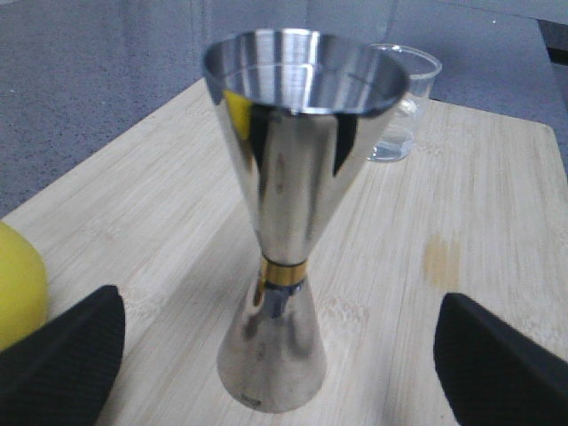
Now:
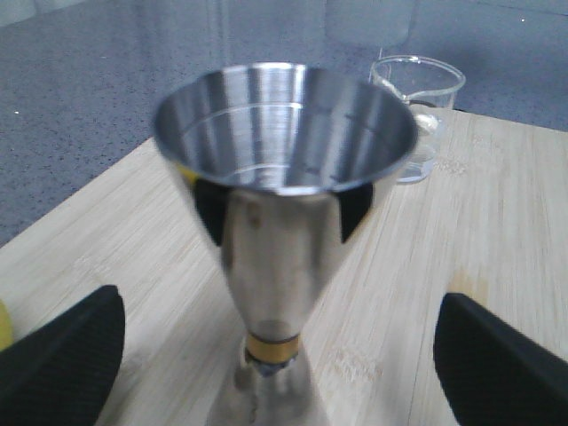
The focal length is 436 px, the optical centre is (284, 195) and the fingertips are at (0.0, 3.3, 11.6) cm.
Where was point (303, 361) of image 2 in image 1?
[307, 291]
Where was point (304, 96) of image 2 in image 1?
[317, 58]
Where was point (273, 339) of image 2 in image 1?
[286, 262]
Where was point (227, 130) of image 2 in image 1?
[256, 82]
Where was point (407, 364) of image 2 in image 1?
[391, 309]
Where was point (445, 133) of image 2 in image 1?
[422, 119]
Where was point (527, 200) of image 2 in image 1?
[495, 177]
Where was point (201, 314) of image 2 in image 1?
[207, 268]
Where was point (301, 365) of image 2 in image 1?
[305, 294]
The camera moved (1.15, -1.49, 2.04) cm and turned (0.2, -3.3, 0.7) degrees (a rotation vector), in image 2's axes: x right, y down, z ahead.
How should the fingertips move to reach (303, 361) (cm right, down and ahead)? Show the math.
Same point in image 1: (307, 291)
Lens distortion: small
Without the rotation = (307, 291) rotated by (-0.2, 3.3, -0.7) degrees = (334, 293)
Shift in y = 293 − 361 = -68 px
Pixels from centre = 293 − 195 = 98 px
Depth = (focal length × move down − pixels from centre × move ahead) / shift = (436 × (-1.49) − 98 × 2.04) / (-68) = (-649.64 − 199.92) / (-68) = -849.56 / (-68) = 12.5 cm
Right of the camera = (x − centre x) × depth / focal length = (303 − 284) × 12.5 / 436 = 0.5 cm
Down from the camera = (y − centre y) × depth / focal length = (361 − 195) × 12.5 / 436 = 4.8 cm
From the fingertips = (right, down, depth) − fingertips = (0.5, 4.8, 12.5) − (0.0, 3.3, 11.6) = (0.5, 1.5, 0.9) cm
Would the fingertips close on that exact spot? maybe
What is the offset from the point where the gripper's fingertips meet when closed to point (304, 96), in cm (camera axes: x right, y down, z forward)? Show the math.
Same point in image 1: (317, 58)
Lens distortion: small
Without the rotation = (317, 58) rotated by (-0.2, 3.3, -0.7) degrees = (341, 58)
Shift in y = 58 − 96 = -38 px
Pixels from centre = 58 − 195 = -137 px
Depth = (focal length × move down − pixels from centre × move ahead) / shift = (436 × (-1.49) − (-137) × 2.04) / (-38) = (-649.64 − (-279.48)) / (-38) = -370.16 / (-38) = 9.7 cm
Right of the camera = (x − centre x) × depth / focal length = (304 − 284) × 9.7 / 436 = 0.4 cm
Down from the camera = (y − centre y) × depth / focal length = (96 − 195) × 9.7 / 436 = -2.2 cm
From the fingertips = (right, down, depth) − fingertips = (0.4, -2.2, 9.7) − (0.0, 3.3, 11.6) = (0.4, -5.5, -1.9) cm
Would the fingertips close on that exact spot? no
